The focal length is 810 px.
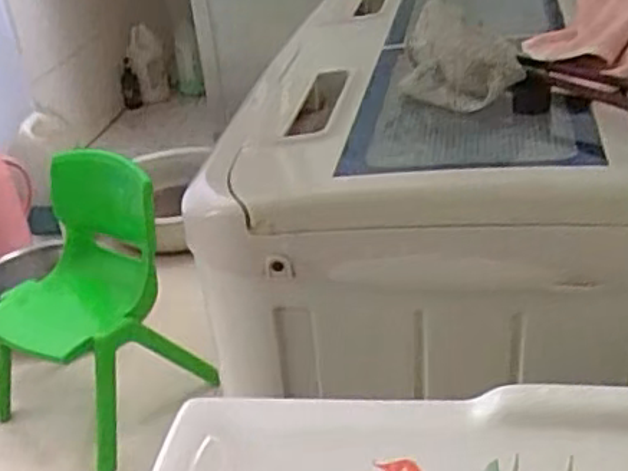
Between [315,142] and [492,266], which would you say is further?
[315,142]

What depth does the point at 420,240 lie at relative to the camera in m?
0.556

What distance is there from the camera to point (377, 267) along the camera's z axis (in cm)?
56.7

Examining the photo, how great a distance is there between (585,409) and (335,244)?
20.2 centimetres

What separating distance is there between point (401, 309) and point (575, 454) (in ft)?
0.580

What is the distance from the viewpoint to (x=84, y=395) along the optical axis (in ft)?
6.183

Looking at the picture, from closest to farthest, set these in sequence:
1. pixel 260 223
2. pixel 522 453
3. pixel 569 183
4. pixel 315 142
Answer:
pixel 522 453
pixel 569 183
pixel 260 223
pixel 315 142

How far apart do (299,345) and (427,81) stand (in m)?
0.242

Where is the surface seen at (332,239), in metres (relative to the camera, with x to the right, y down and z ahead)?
(0.013, 0.003, 0.569)

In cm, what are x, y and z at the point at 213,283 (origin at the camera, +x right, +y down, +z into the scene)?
(-7.8, 3.8, 63.4)

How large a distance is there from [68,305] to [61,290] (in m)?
0.061

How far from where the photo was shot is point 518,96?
2.076ft

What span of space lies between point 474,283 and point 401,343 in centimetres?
9.2

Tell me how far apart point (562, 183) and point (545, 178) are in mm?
11

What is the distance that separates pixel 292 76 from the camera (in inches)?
39.24

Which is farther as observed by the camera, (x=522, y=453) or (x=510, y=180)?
(x=510, y=180)

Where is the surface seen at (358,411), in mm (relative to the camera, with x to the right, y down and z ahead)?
(28, 109, 500)

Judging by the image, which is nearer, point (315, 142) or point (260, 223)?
point (260, 223)

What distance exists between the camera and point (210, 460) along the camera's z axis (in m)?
0.481

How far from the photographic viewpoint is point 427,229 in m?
0.550

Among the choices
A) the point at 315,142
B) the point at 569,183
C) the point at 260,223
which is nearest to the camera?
the point at 569,183

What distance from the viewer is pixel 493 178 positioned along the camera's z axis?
53.8 cm

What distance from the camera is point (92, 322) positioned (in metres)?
1.640
